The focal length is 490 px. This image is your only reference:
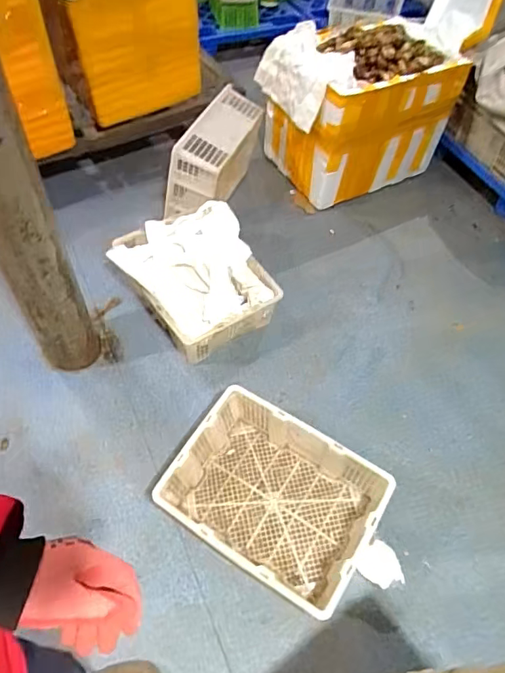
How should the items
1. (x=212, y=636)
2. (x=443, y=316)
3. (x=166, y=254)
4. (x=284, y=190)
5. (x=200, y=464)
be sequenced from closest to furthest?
(x=212, y=636) < (x=200, y=464) < (x=166, y=254) < (x=443, y=316) < (x=284, y=190)

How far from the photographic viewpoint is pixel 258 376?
4.916 ft

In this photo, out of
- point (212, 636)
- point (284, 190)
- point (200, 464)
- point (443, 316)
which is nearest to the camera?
point (212, 636)

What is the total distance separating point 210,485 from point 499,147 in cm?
155.4

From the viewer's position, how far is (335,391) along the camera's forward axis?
147.4 centimetres

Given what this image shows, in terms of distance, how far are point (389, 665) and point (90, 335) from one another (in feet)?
3.575

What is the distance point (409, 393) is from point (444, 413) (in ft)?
0.373

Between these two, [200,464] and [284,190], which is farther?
[284,190]

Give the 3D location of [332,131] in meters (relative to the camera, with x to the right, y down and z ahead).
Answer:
(0.274, -0.703, 1.697)

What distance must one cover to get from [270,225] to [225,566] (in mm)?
1252

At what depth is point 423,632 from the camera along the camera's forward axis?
3.680ft

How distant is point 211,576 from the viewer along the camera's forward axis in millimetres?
1205

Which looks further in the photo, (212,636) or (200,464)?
(200,464)

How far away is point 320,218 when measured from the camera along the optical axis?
1.893 metres

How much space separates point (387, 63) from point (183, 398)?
1.312 m

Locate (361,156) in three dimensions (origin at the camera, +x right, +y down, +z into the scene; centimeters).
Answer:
(38.9, -64.6, 177.3)

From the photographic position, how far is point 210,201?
5.363 feet

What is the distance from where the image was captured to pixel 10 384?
4.886 feet

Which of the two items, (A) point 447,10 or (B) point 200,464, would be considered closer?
(B) point 200,464

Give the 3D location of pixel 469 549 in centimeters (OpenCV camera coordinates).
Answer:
(55.1, 53.9, 125.3)

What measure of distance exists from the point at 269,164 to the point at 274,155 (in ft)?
0.221

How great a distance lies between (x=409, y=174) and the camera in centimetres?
201.3

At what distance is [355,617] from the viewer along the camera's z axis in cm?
114.5
